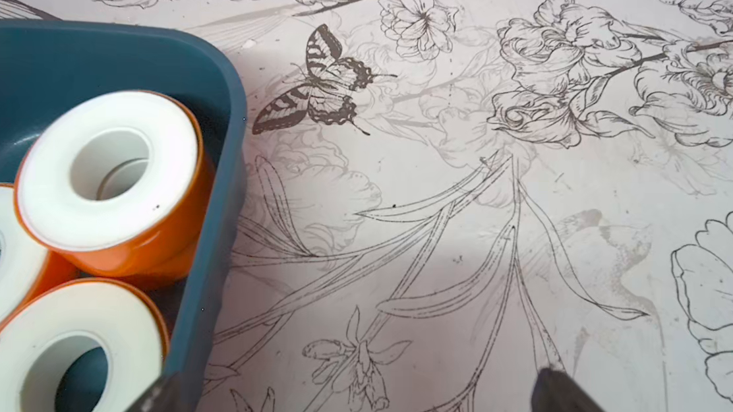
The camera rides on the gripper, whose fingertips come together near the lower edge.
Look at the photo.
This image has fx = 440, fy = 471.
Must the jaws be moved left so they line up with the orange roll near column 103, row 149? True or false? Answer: true
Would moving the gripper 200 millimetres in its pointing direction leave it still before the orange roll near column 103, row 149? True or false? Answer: false
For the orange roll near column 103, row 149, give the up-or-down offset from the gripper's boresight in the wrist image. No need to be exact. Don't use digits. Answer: up three millimetres
